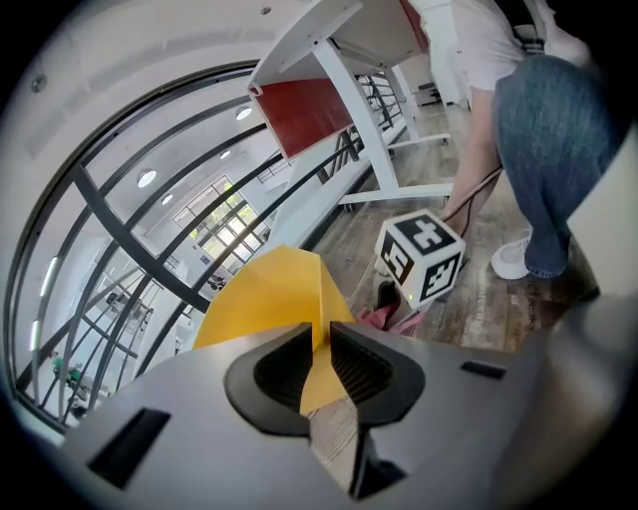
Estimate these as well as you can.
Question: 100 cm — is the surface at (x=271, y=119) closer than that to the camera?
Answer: Yes.

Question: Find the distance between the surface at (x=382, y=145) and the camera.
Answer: It's roughly 44.0 cm from the lens.

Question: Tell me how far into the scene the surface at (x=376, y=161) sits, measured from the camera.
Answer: Estimated at 49.8 cm.

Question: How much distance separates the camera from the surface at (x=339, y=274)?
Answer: 52.2 cm from the camera.

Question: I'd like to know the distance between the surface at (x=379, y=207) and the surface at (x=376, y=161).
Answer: That's roughly 23.5 cm.

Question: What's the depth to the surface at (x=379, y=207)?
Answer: 68.2 cm or so.

